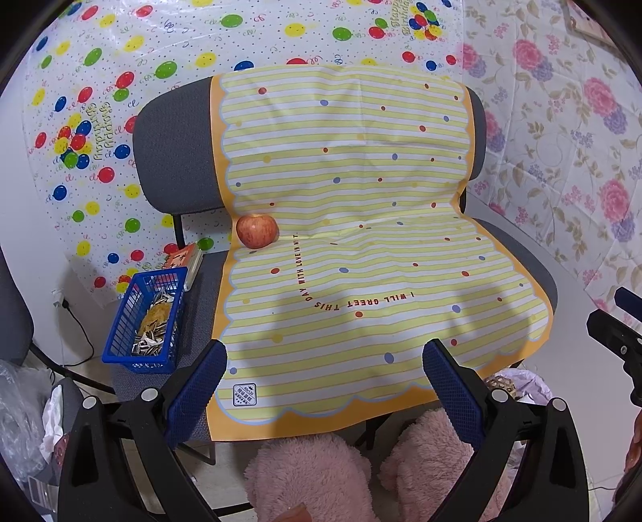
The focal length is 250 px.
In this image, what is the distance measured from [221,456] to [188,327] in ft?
1.95

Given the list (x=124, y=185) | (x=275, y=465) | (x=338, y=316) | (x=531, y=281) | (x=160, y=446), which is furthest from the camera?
(x=124, y=185)

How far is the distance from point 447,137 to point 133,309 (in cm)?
69.5

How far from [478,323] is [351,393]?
0.21 meters

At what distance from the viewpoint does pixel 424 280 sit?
378 mm

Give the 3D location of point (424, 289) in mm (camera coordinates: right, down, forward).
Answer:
(157, 24, 361)

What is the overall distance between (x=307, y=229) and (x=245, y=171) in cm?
18.1

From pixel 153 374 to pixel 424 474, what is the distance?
368 millimetres

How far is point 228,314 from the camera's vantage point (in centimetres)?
34.9

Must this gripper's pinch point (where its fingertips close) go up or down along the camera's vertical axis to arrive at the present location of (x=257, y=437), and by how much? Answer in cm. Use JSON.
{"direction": "down", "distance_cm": 14.8}

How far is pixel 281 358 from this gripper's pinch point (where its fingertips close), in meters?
0.18

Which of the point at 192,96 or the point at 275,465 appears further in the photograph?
the point at 192,96

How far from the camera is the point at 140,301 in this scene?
32.3cm

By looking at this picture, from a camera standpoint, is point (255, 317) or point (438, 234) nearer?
point (255, 317)

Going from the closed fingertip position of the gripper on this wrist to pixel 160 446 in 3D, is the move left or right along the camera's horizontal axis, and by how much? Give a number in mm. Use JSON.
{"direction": "left", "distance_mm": 42}

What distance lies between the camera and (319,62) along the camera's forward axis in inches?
17.31

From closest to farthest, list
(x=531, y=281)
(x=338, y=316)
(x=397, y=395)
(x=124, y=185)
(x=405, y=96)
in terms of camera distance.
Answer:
1. (x=397, y=395)
2. (x=338, y=316)
3. (x=531, y=281)
4. (x=405, y=96)
5. (x=124, y=185)

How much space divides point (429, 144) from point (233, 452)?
3.338 ft

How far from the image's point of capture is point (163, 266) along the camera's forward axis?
0.42 metres

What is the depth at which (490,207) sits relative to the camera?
697 millimetres

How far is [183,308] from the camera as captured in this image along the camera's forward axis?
1.148 ft

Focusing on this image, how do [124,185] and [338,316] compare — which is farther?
[124,185]

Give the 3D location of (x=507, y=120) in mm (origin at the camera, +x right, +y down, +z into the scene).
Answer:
(572, -475, 491)

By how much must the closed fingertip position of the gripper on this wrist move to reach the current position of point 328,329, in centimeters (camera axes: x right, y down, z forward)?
(0.8, 3.7, 18.5)

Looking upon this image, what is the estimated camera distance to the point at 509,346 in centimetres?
28.8

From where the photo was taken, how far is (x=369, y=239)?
18.37 inches

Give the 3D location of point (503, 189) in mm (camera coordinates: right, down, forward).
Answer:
(592, -277, 618)
